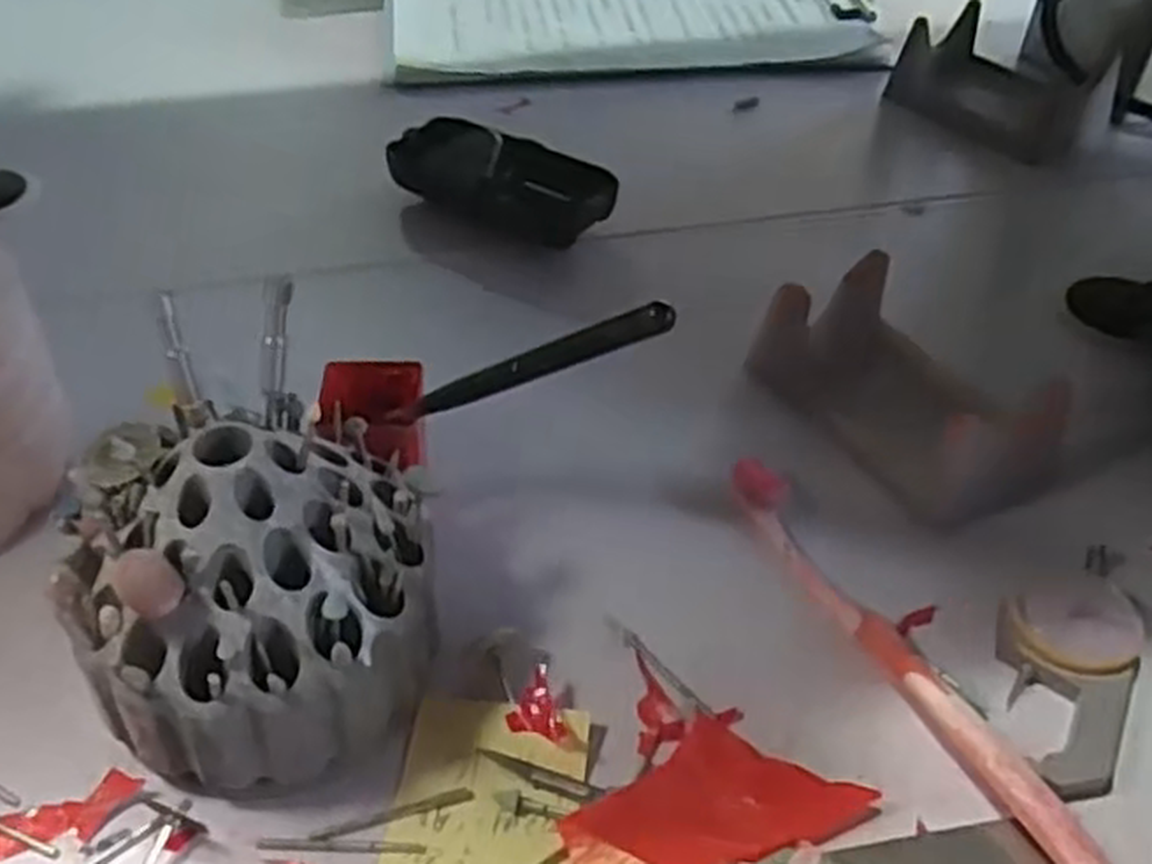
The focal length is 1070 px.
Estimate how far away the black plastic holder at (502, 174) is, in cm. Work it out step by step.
Opposite edges: (397, 138), (605, 220)
True size ≈ 10.7 cm
Size in the image = √((605 − 397)² + (220 − 138)²) = 224 px
Distance from the camera = focal length × true size / size in the image = 1070 × 10.7 / 224 = 51.1 cm
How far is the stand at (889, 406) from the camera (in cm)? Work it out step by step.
Opposite edges: (772, 295), (1043, 484)
True size ≈ 12.2 cm
Size in the image = √((1043 − 772)² + (484 − 295)²) = 330 px
Distance from the camera = focal length × true size / size in the image = 1070 × 12.2 / 330 = 39.6 cm
